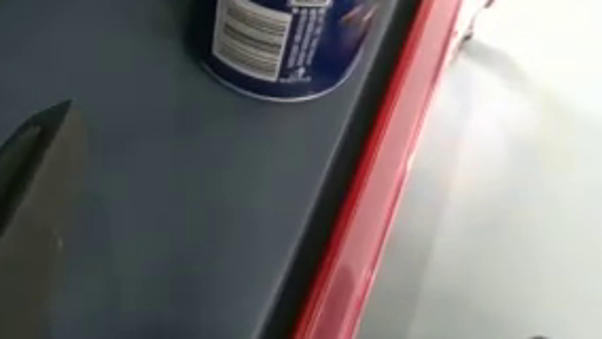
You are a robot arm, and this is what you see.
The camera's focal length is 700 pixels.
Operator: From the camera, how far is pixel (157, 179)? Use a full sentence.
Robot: Seen from the camera, pixel (157, 179) lies at a depth of 215 mm.
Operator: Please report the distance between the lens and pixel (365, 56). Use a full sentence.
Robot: Pixel (365, 56) sits 257 mm from the camera.
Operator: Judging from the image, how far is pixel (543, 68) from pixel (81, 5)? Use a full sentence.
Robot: Pixel (543, 68) and pixel (81, 5) are 1465 mm apart.
